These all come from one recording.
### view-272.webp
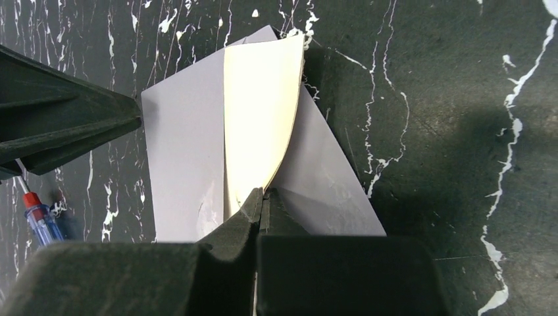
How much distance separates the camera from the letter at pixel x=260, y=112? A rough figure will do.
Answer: 152 mm.
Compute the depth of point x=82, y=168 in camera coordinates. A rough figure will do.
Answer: 288 mm.
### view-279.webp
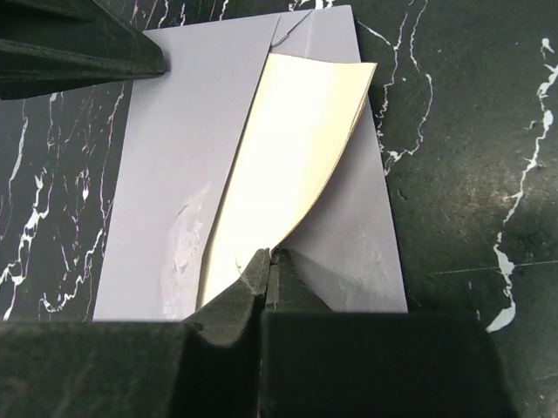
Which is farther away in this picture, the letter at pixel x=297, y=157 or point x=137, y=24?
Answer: Point x=137, y=24.
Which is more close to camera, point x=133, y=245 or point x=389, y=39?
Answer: Point x=389, y=39.
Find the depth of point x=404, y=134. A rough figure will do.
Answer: 132 mm.
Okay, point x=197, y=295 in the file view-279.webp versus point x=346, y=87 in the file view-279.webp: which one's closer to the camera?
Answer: Point x=346, y=87 in the file view-279.webp.
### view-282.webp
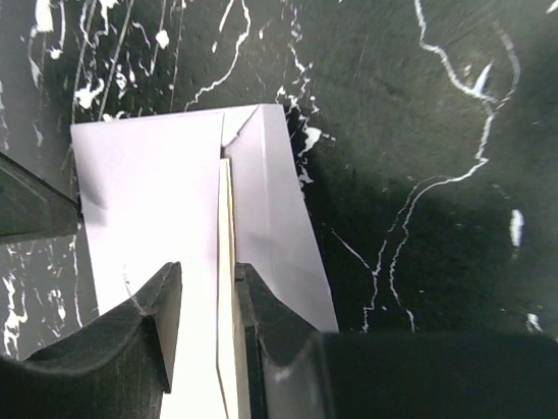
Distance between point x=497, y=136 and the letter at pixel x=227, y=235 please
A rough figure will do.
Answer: 99 mm.
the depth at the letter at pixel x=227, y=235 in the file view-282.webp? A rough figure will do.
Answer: 177 mm.
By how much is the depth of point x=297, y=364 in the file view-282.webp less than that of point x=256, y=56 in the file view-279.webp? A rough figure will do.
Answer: 122 mm.
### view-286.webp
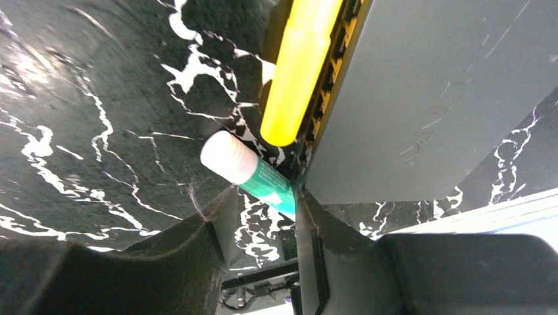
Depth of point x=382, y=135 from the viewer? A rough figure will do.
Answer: 131 mm.
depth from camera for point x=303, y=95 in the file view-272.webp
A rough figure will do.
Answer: 140 mm.
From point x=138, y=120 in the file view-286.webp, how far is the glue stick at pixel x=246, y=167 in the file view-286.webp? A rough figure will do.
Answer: 55 mm.
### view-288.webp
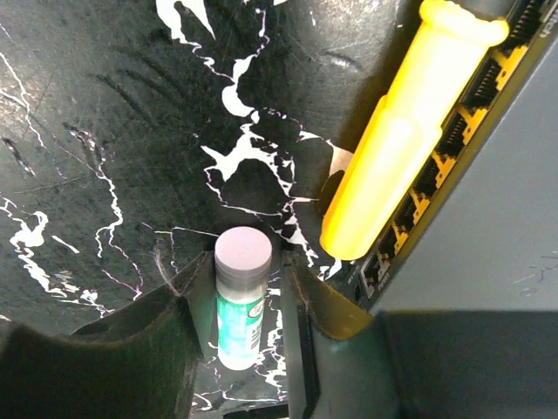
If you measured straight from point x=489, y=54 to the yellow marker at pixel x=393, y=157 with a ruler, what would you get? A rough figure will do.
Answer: 32 mm.
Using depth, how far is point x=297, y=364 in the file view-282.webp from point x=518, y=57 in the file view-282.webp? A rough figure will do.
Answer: 114 mm.
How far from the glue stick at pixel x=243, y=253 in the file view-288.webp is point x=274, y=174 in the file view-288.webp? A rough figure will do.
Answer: 30 mm.
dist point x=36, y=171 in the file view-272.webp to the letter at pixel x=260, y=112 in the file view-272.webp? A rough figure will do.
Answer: 160 mm.
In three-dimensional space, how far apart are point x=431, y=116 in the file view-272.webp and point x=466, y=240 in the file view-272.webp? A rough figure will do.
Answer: 48 mm.
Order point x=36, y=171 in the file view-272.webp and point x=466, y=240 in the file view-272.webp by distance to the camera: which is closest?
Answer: Point x=466, y=240 in the file view-272.webp.
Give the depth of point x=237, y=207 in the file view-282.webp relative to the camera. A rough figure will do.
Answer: 173 mm.
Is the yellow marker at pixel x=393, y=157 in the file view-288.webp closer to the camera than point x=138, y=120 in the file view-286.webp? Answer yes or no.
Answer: Yes.
